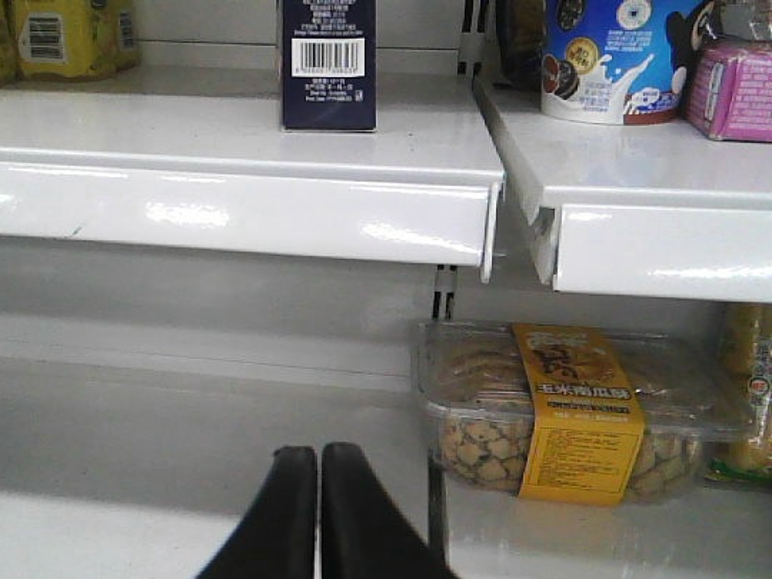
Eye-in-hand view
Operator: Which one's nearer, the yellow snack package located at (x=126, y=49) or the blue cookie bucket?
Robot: the blue cookie bucket
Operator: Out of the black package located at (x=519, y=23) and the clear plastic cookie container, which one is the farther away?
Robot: the clear plastic cookie container
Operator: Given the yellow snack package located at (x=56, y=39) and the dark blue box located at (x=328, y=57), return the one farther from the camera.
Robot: the yellow snack package
